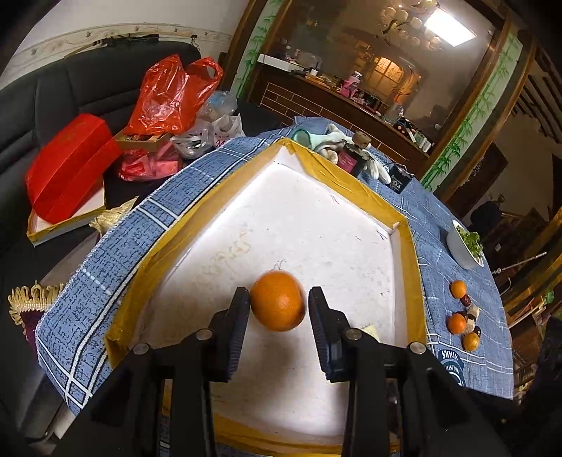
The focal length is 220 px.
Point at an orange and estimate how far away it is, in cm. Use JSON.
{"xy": [278, 301], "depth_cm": 11.1}
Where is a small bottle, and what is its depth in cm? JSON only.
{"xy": [351, 155], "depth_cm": 37.0}
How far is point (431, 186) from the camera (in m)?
1.224
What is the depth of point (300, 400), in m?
0.122
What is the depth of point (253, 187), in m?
0.251
